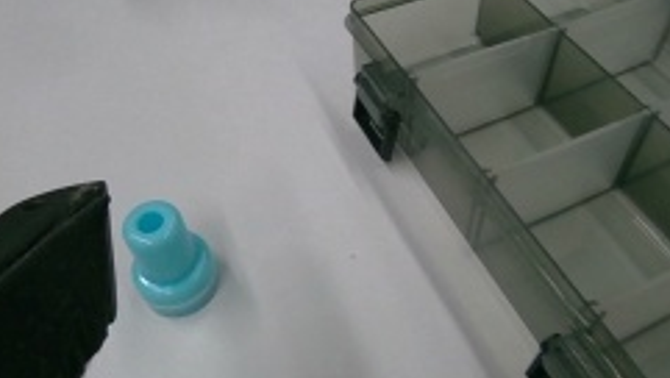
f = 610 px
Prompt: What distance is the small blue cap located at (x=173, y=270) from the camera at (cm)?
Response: The camera is separated from the small blue cap located at (x=173, y=270) by 18.7 cm.

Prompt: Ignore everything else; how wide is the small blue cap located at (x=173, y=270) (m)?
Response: A gripper closing on the small blue cap located at (x=173, y=270) needs an opening of about 0.023 m.

